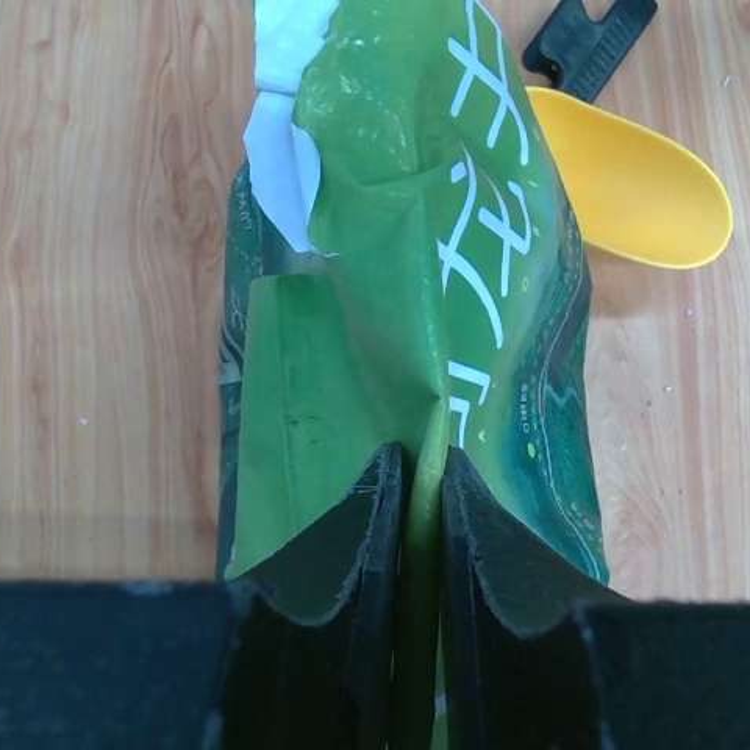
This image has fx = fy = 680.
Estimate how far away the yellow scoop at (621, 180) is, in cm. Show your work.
Physical span ≈ 5.7 cm
Edges: (595, 244), (643, 129)
Span in pixels = √((643 - 595)² + (244 - 129)²) = 125 px
Distance from the camera = focal length · physical span / span in pixels = 680 · 5.7 / 125 = 31.0 cm
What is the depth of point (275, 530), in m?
0.170
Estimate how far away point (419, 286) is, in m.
0.135
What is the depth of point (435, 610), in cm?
11.0
